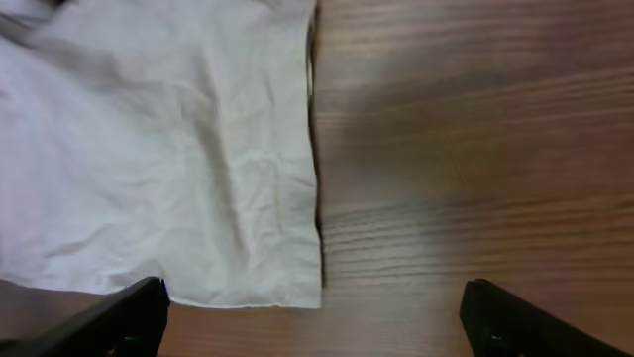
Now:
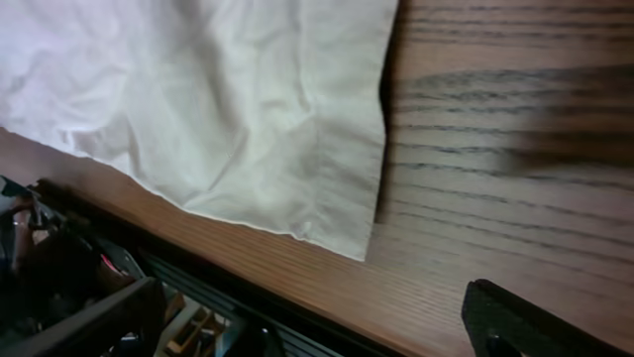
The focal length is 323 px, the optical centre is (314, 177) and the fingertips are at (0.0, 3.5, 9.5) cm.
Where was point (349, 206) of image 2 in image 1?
[308, 278]
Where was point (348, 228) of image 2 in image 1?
[309, 291]
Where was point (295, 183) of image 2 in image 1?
[278, 273]
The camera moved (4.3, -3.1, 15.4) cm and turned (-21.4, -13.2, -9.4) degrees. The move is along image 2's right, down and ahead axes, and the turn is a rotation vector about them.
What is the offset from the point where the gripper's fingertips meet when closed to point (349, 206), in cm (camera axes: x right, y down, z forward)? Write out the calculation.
Match in image 1: (308, 278)
Lens distortion: small
Corrected for the turn = (308, 278) rotated by (21.4, 13.2, 9.4) degrees = (376, 159)
Shift in y = 159 − 206 = -47 px
Pixels from centre = 159 − 177 = -18 px
Depth = (focal length × move down − pixels from centre × move ahead) / shift = (323 × (-3.1) − (-18) × 15.4) / (-47) = (-1001.3 − (-277.2)) / (-47) = -724.1 / (-47) = 15.4 cm
Right of the camera = (x − centre x) × depth / focal length = (349 − 314) × 15.4 / 323 = 1.7 cm
Down from the camera = (y − centre y) × depth / focal length = (206 − 177) × 15.4 / 323 = 1.4 cm
Offset = (right, down, depth) − fingertips = (1.7, 1.4, 15.4) − (0.0, 3.5, 9.5) = (1.7, -2.1, 5.9) cm
Between the fingers? no
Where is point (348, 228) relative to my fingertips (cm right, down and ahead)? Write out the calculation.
Match in image 1: (309, 291)
Lens distortion: small
Corrected for the turn = (309, 291) rotated by (21.4, 13.2, 9.4) degrees = (375, 171)
Shift in y = 171 − 228 = -57 px
Pixels from centre = 171 − 177 = -6 px
Depth = (focal length × move down − pixels from centre × move ahead) / shift = (323 × (-3.1) − (-6) × 15.4) / (-57) = (-1001.3 − (-92.4)) / (-57) = -908.9 / (-57) = 15.9 cm
Right of the camera = (x − centre x) × depth / focal length = (348 − 314) × 15.9 / 323 = 1.7 cm
Down from the camera = (y − centre y) × depth / focal length = (228 − 177) × 15.9 / 323 = 2.5 cm
Offset = (right, down, depth) − fingertips = (1.7, 2.5, 15.9) − (0.0, 3.5, 9.5) = (1.7, -1.0, 6.4) cm
Between the fingers? no
